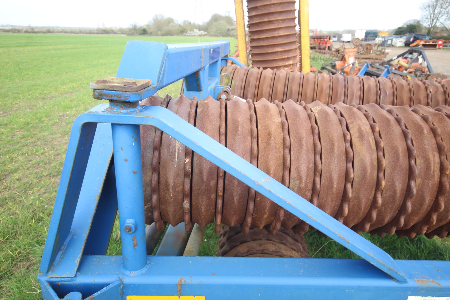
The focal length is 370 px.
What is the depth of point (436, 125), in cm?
149.4
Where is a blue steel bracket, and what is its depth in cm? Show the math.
Position in the image: (241, 173)
Edges: (98, 106), (406, 279)
Span in the image = √((406 - 98)² + (279 - 106)²) = 353 px
Real span ≈ 112.3 cm
Distance from the camera = focal length × real span / span in the image = 370 × 112.3 / 353 = 117.7 cm
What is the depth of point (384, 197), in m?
1.436
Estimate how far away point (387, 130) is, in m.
1.470
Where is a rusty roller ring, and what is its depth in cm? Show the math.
Position in the image: (157, 173)
Edges: (158, 231), (166, 95)
Span in the image = √((166 - 158)² + (231 - 95)²) = 136 px
Real span ≈ 51.0 cm
Distance from the camera = focal length × real span / span in the image = 370 × 51.0 / 136 = 138.8 cm
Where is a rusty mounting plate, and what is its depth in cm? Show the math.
Position in the image: (120, 84)
Edges: (89, 84), (151, 84)
Span in the image = 151 - 89 = 62 px
Real span ≈ 18.4 cm
Distance from the camera = focal length × real span / span in the image = 370 × 18.4 / 62 = 109.8 cm
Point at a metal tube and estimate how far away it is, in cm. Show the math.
Position in the image: (130, 195)
Edges: (123, 124), (135, 270)
Span in the image = √((135 - 123)² + (270 - 124)²) = 146 px
Real span ≈ 47.0 cm
Distance from the camera = focal length × real span / span in the image = 370 × 47.0 / 146 = 119.1 cm
